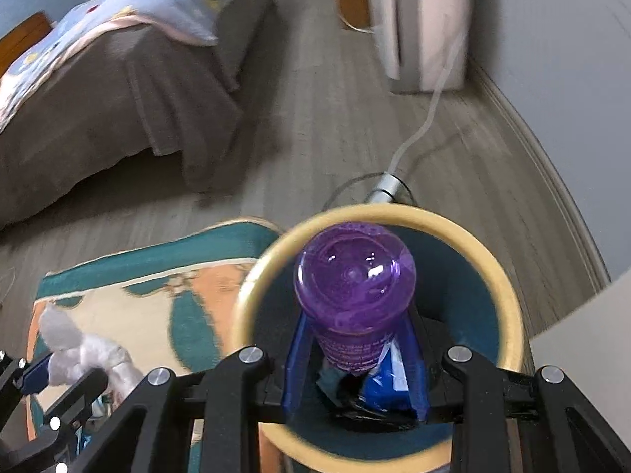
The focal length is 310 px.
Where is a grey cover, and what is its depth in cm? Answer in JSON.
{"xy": [138, 90], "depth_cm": 51.1}
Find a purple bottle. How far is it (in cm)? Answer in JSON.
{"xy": [355, 271], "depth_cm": 7.8}
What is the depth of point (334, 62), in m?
1.07
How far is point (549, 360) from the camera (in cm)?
37.2
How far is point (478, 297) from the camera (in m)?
0.29
